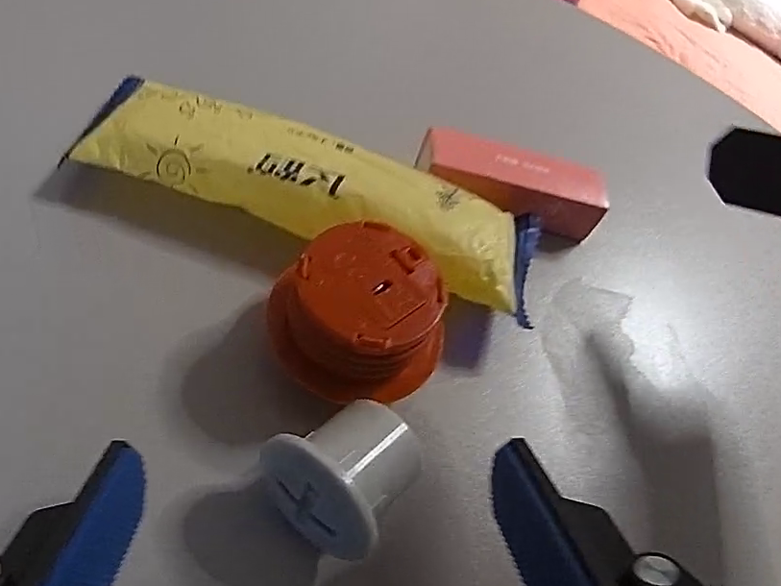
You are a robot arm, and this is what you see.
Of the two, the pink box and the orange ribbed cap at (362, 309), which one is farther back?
The pink box
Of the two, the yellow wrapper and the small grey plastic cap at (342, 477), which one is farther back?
The yellow wrapper
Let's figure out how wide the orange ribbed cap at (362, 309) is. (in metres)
0.044 m
